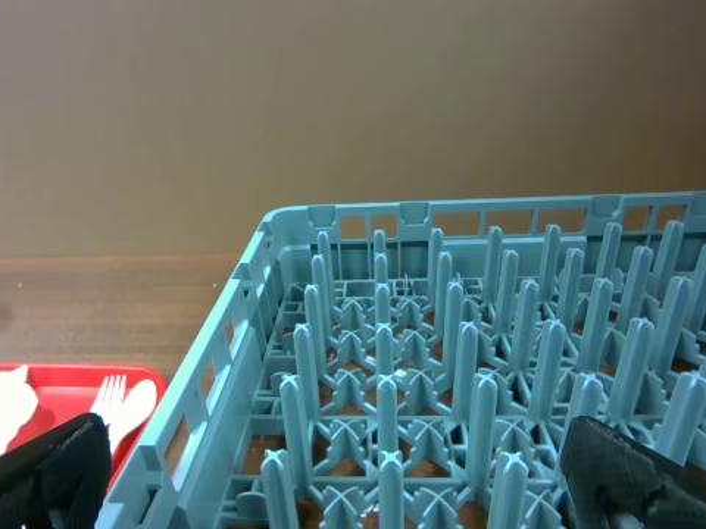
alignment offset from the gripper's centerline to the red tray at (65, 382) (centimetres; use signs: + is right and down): -23, 19
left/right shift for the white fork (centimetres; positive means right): -18
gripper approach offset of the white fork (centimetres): 23
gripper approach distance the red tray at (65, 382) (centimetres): 25
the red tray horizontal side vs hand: left
